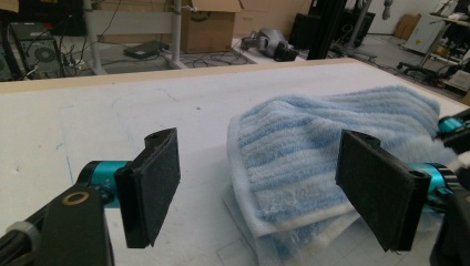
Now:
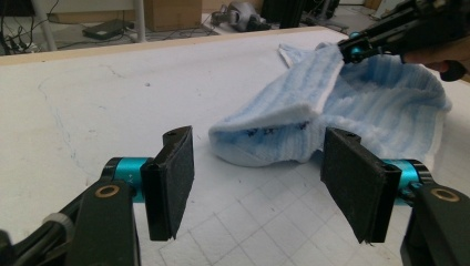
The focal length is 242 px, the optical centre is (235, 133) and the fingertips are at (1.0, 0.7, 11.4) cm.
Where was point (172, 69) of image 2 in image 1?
[217, 95]
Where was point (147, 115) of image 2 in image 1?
[200, 136]
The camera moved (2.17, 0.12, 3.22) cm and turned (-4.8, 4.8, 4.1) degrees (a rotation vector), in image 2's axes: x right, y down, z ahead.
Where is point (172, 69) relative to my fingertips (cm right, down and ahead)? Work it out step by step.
Match in image 1: (217, 95)
Lens distortion: small, but the parallax is too slight for a reliable depth
Estimated depth ≈ 30.6 cm
Right of the camera = (x − centre x) × depth ÷ focal length = (172 − 235) × 30.6 ÷ 242 = -8.0 cm
Down from the camera = (y − centre y) × depth ÷ focal length = (69 − 133) × 30.6 ÷ 242 = -8.1 cm
From the fingertips = (right, down, depth) − fingertips = (-8.0, -8.1, 30.6) − (1.0, 0.7, 11.4) = (-9.0, -8.8, 19.2) cm
Would closing now pinch that exact spot? no
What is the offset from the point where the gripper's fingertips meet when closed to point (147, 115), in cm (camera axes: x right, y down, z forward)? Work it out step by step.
Match in image 1: (200, 136)
Lens distortion: small
Corrected for the turn = (200, 136) rotated by (4.8, -4.8, -4.1) degrees = (178, 119)
Parallax in x = 178 − 147 = 31 px
Pixels from centre = 178 − 235 = -57 px
Depth = (focal length × move right − pixels from centre × move ahead) ÷ parallax = (242 × 2.17 − (-57) × 3.22) ÷ 31 = (525.14 − (-183.54)) ÷ 31 = 708.68 ÷ 31 = 22.9 cm
Right of the camera = (x − centre x) × depth ÷ focal length = (147 − 235) × 22.9 ÷ 242 = -8.3 cm
Down from the camera = (y − centre y) × depth ÷ focal length = (115 − 133) × 22.9 ÷ 242 = -1.7 cm
From the fingertips = (right, down, depth) − fingertips = (-8.3, -1.7, 22.9) − (1.0, 0.7, 11.4) = (-9.3, -2.4, 11.5) cm
Would closing now pinch that exact spot? no
